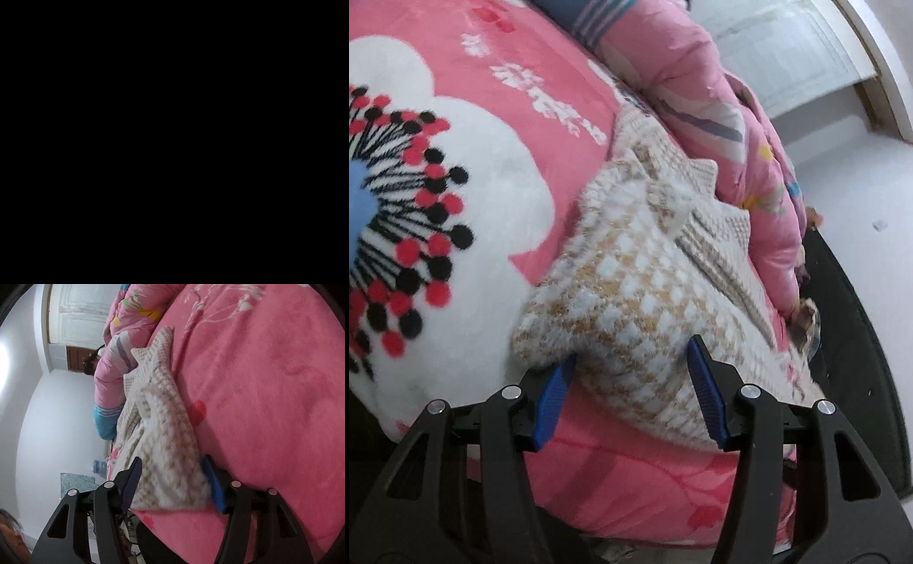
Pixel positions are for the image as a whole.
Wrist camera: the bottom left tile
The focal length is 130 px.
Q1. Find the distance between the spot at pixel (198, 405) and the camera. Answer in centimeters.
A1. Roughly 13.7 cm.

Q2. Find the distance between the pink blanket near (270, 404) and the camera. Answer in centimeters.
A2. Roughly 6.7 cm.

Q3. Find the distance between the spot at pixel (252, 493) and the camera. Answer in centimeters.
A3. Roughly 6.2 cm.

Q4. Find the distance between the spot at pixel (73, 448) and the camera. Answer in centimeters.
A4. Roughly 196.6 cm.

